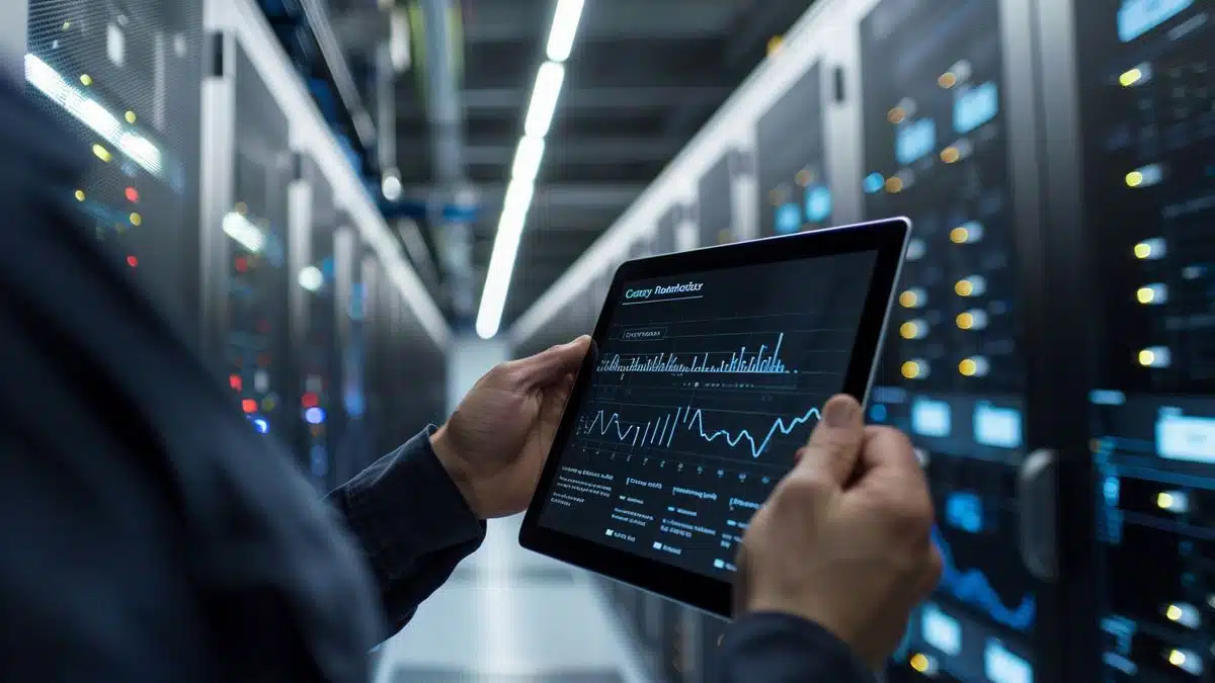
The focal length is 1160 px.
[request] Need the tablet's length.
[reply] 250mm.
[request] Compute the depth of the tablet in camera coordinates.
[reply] 613mm.
